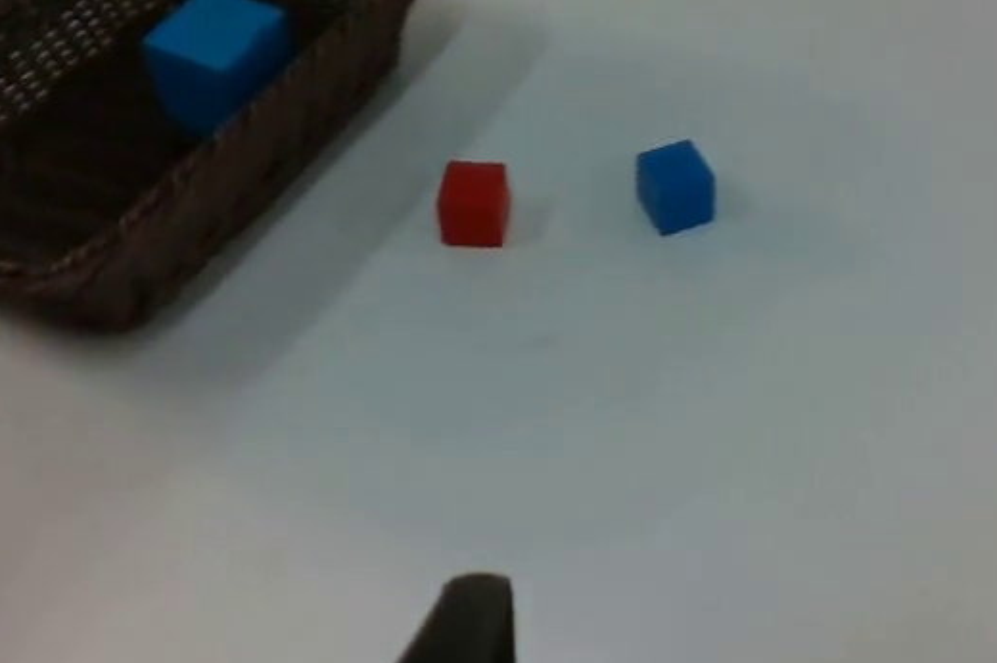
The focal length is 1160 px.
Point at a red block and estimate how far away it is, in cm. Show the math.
Pixel: (476, 198)
Endpoints: (474, 163), (474, 246)
Span in the image = 246 − 163 = 83 px
True span ≈ 3.9 cm
Distance from the camera = focal length × true span ÷ span in the image = 1160 × 3.9 ÷ 83 = 54.5 cm
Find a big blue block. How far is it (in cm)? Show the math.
Pixel: (221, 46)
Endpoints: (161, 101), (267, 4)
Span in the image = √((267 − 161)² + (101 − 4)²) = 144 px
True span ≈ 7.2 cm
Distance from the camera = focal length × true span ÷ span in the image = 1160 × 7.2 ÷ 144 = 58.0 cm
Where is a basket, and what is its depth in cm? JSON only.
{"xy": [89, 207], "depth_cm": 57.3}
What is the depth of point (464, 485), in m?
0.465
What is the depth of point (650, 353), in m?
0.506
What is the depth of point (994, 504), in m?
0.446
